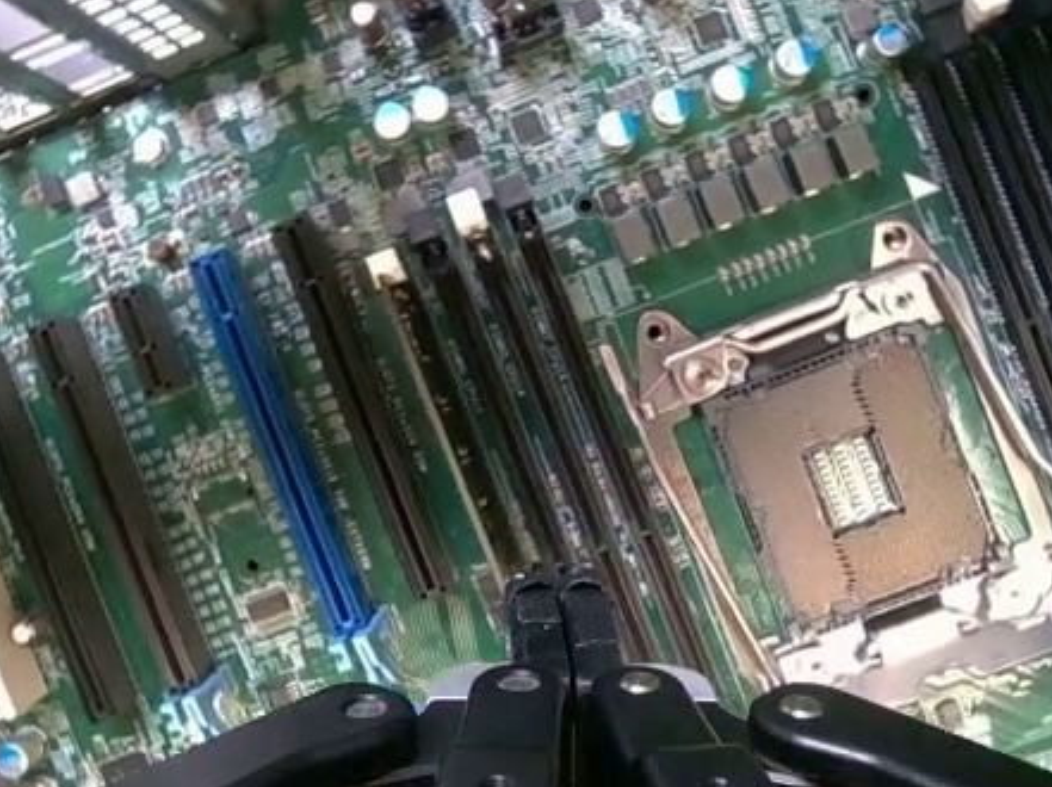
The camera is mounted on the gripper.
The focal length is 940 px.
How wide is the empty processor socket, so I know how far to open the claw?
[A] 1.4cm [B] 8.8cm [C] 4.8cm [D] 2.6cm
C
I want to know how far the empty processor socket is from the camera.
[A] 21.1cm [B] 32.8cm
A
